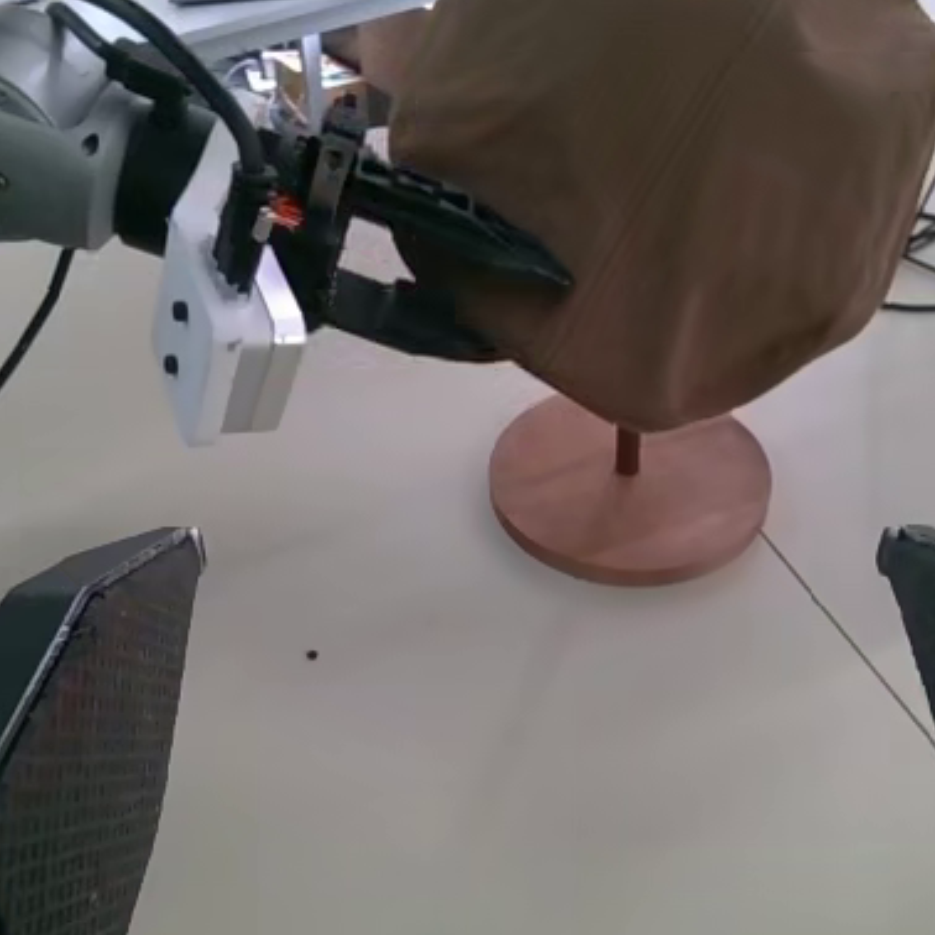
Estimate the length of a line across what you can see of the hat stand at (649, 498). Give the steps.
True size ≈ 13.5 cm
Endpoints: (491, 479), (766, 512)
Size in pixels = √((766 − 491)² + (512 − 479)²) = 277 px
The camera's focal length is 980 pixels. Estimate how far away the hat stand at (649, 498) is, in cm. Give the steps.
Depth = focal length × true size ÷ size in pixels = 980 × 13.5 ÷ 277 = 47.8 cm
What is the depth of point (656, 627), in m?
0.434
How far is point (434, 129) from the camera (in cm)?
33.1
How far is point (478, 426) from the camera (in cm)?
54.9
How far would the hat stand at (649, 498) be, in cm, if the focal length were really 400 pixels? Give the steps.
Depth = focal length × true size ÷ size in pixels = 400 × 13.5 ÷ 277 = 19.5 cm
